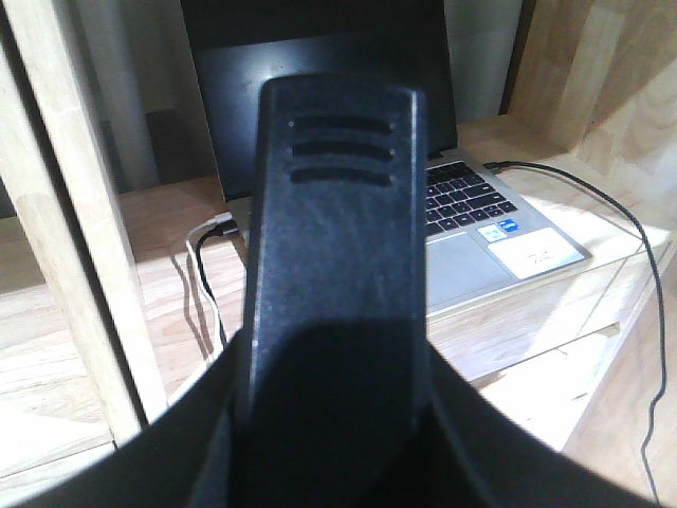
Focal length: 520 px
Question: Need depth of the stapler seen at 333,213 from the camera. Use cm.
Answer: 9.0 cm

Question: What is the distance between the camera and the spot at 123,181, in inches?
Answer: 26.5 in

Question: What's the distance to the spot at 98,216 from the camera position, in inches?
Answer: 11.1 in

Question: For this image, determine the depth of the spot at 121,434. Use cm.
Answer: 38.0 cm

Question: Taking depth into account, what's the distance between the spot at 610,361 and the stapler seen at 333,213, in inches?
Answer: 30.7 in

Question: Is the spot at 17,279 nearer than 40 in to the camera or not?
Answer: Yes

